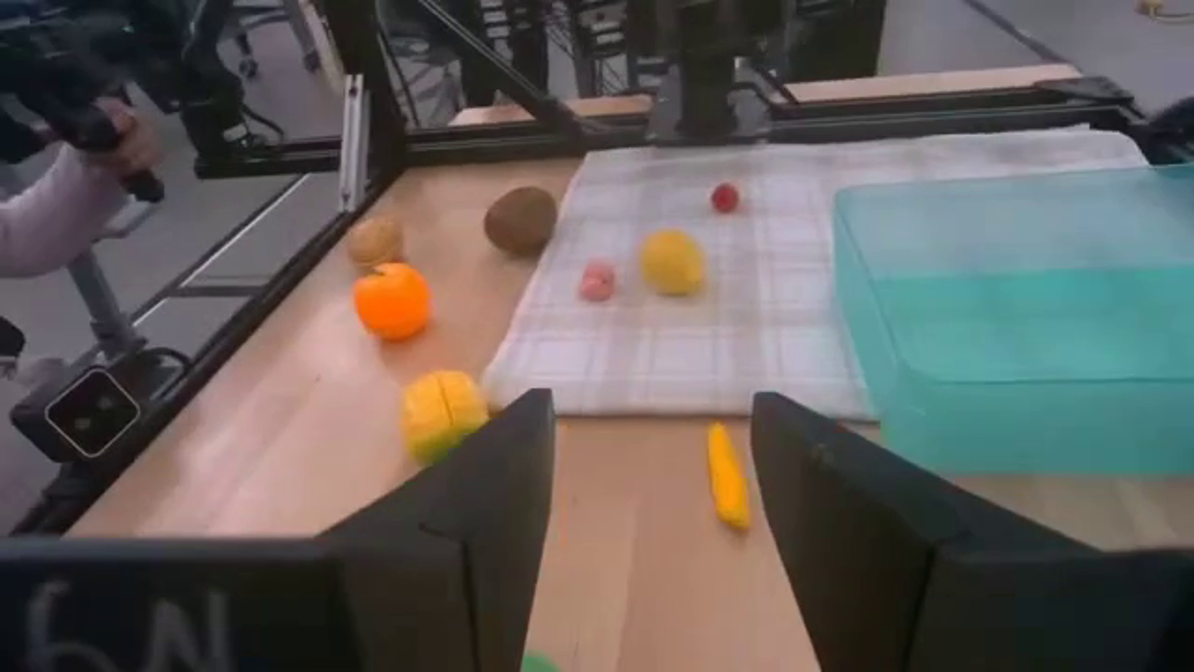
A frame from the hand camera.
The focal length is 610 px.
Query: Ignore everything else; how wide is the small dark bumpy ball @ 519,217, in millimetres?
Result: 57 mm
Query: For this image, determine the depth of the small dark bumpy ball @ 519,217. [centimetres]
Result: 49.7 cm
